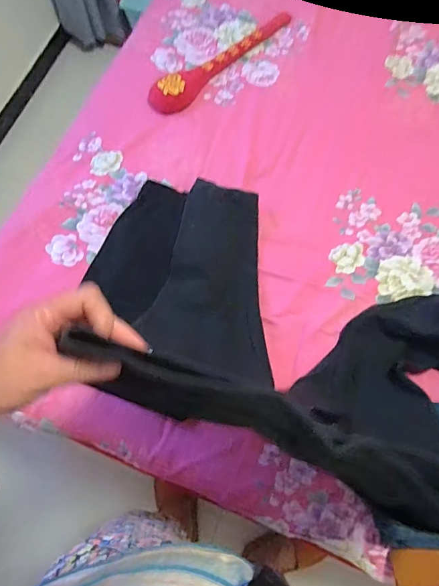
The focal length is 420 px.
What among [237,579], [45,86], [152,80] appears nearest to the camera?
[237,579]

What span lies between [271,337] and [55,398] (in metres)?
0.42

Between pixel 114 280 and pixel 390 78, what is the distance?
0.86 meters

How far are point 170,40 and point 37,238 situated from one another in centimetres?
64.0

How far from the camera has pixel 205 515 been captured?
1.19 m

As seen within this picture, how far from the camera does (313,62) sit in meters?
1.08

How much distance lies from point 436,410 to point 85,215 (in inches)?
31.10

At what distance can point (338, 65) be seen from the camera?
108.3 centimetres

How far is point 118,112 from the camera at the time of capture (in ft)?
3.41

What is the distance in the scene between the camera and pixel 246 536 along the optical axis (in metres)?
1.14

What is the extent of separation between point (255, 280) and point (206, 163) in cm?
31.7

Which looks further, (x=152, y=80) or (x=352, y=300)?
(x=152, y=80)

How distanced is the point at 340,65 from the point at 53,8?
1269 millimetres

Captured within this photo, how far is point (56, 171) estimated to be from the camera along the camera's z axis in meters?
0.97

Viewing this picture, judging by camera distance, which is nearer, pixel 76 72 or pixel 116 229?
pixel 116 229

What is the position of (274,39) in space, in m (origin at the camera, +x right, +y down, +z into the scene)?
(0.145, -0.672, 1.128)

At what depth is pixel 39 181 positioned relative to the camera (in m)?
0.97

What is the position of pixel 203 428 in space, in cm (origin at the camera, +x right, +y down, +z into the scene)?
(-2.9, 24.7, 76.4)

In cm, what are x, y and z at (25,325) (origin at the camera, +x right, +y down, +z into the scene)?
(-13.9, 2.3, 30.2)

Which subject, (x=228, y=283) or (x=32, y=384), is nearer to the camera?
(x=32, y=384)

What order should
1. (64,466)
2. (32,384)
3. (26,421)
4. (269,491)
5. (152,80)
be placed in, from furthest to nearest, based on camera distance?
(64,466), (152,80), (26,421), (269,491), (32,384)

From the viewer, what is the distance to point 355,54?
1.10m

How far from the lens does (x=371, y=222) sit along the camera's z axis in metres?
0.93
